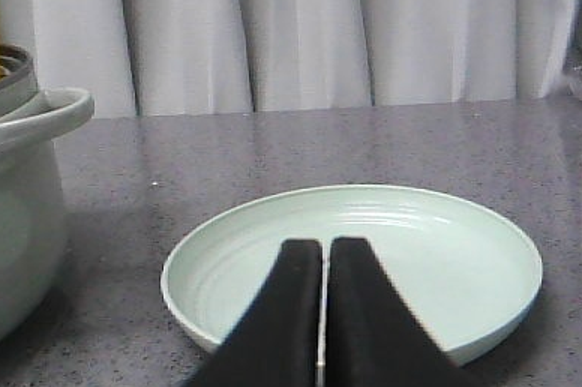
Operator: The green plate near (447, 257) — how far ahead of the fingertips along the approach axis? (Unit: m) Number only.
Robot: 0.264
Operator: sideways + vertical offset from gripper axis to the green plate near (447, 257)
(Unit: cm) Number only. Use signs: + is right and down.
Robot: 7.0, 16.1
